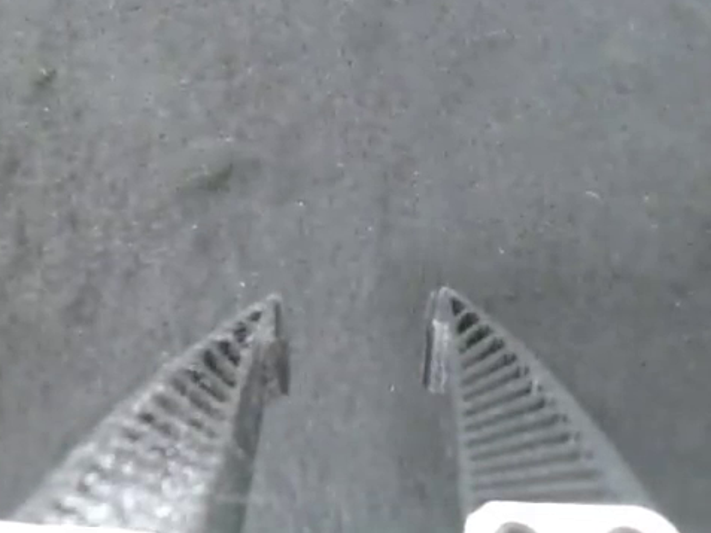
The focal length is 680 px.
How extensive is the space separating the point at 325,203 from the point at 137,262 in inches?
1.89

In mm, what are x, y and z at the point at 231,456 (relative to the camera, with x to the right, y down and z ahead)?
(-17, 26, 95)

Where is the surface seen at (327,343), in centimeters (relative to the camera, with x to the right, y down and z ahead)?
(-0.6, 1.7, 15.5)

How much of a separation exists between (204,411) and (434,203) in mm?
79

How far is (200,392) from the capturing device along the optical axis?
102 mm

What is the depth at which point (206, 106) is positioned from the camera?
0.167 m

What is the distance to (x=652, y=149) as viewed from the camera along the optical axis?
0.498 feet

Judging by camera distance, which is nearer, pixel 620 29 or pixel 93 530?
pixel 93 530

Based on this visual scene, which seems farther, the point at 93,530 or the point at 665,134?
the point at 665,134

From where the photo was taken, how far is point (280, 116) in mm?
164

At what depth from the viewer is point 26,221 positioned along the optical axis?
0.556 ft

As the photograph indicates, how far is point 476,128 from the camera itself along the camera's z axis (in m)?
0.158

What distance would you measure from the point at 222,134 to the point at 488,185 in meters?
0.066

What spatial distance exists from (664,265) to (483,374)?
6.5 centimetres

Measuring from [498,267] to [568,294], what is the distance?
0.016 m

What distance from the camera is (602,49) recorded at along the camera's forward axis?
156 mm

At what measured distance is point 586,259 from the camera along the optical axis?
0.493 ft

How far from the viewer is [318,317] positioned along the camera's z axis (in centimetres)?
15.6

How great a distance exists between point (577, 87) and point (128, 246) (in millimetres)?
113

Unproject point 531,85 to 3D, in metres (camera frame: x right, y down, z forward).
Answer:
(0.041, -0.042, 0.157)

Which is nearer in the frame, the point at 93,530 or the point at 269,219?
the point at 93,530
